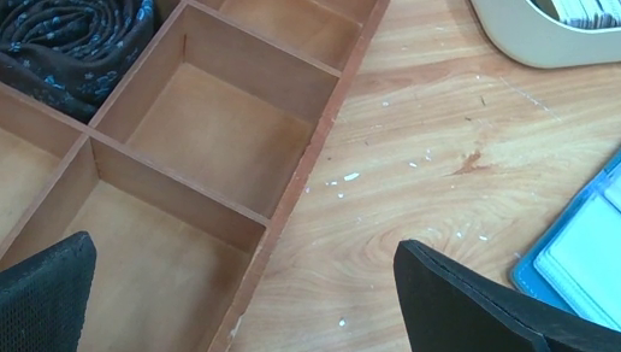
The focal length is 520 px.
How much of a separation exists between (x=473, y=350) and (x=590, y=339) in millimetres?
23

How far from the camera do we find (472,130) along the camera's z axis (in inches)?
12.69

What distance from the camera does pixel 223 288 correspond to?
23.9cm

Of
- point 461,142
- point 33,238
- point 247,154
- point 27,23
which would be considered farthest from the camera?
point 461,142

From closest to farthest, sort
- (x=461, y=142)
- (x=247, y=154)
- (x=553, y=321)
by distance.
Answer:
1. (x=553, y=321)
2. (x=247, y=154)
3. (x=461, y=142)

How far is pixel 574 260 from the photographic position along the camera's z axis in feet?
0.935

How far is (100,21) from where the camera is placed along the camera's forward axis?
9.30 inches

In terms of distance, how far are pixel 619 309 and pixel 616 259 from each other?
0.088ft

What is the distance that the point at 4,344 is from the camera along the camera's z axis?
0.292 feet

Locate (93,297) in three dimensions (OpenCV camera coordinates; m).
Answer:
(-0.097, 0.054, 0.221)

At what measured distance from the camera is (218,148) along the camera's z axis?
0.266 metres

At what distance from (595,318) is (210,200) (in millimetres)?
203

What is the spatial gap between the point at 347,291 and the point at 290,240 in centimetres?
3.7

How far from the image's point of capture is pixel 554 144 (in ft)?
1.097

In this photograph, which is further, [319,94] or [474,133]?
[474,133]

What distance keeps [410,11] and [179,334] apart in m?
0.248

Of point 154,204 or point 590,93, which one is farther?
point 590,93

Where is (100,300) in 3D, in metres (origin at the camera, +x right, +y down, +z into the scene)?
(-0.094, 0.056, 0.221)

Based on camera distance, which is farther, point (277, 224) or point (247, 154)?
point (247, 154)

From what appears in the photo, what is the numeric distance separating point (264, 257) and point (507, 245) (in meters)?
0.156

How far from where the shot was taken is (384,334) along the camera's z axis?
0.258 m

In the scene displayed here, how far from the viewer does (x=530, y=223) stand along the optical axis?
1.004 ft

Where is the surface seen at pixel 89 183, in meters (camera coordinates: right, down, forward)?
(-0.102, 0.004, 0.230)
